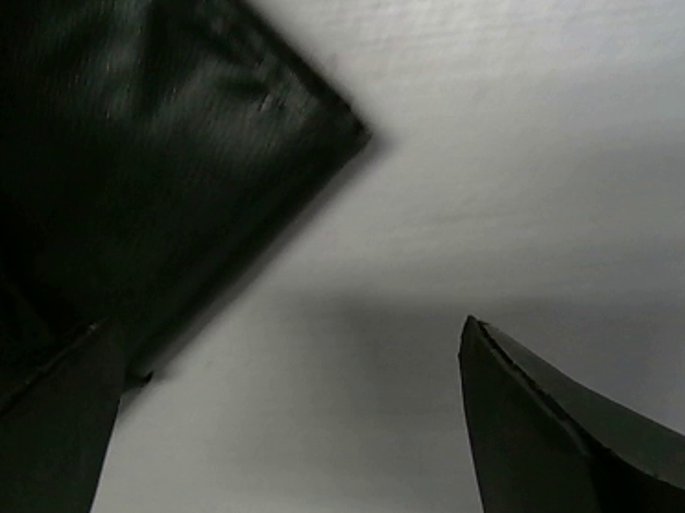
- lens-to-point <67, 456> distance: 11.6 centimeters
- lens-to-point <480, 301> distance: 19.8 centimeters
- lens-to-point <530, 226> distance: 19.0 centimeters
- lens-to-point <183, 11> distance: 18.0 centimeters
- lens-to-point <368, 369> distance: 21.3 centimeters
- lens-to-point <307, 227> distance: 20.9 centimeters
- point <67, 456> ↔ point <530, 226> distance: 12.6 centimeters
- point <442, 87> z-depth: 18.8 centimeters
